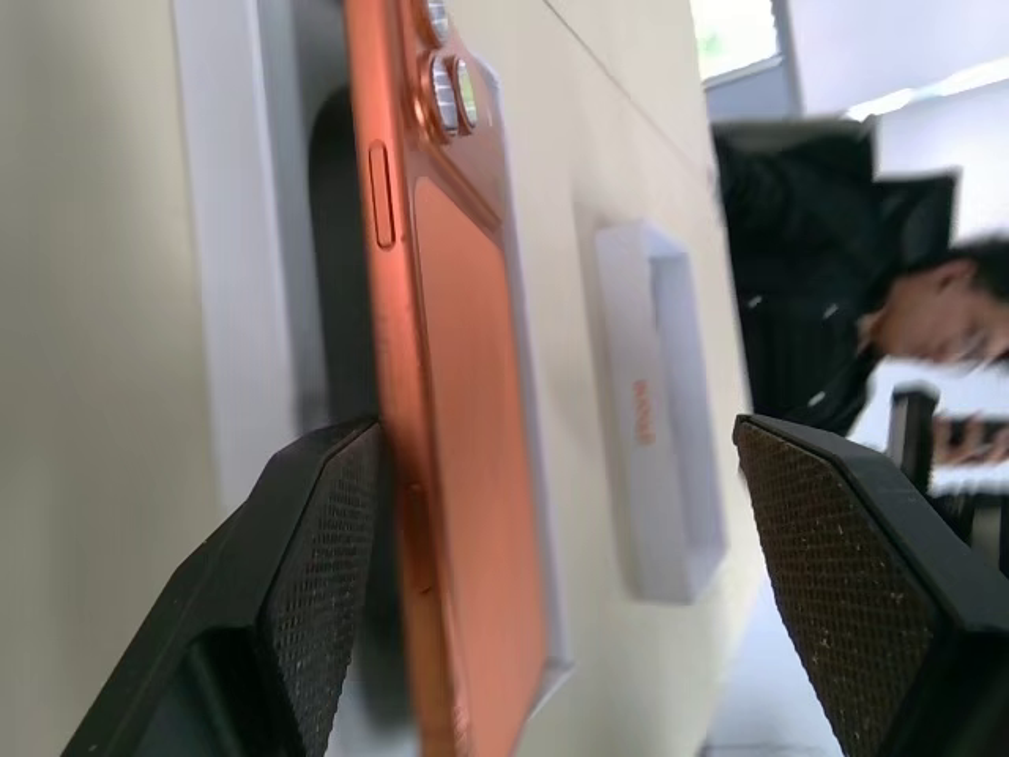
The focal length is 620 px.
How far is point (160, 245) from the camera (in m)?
0.100
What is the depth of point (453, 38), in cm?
12.9
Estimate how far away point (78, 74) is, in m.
0.093
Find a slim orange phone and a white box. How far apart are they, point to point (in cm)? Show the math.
Slim orange phone: pixel (432, 169), depth: about 11.5 cm
White box: pixel (670, 497), depth: about 30.4 cm
Difference across the image: about 13.5 cm
Depth difference = 30.4 - 11.5 = 18.9 cm
Straight-line distance = sqrt(difference across the image^2 + depth difference^2) = sqrt(13.5^2 + 18.9^2) = 23.2 cm
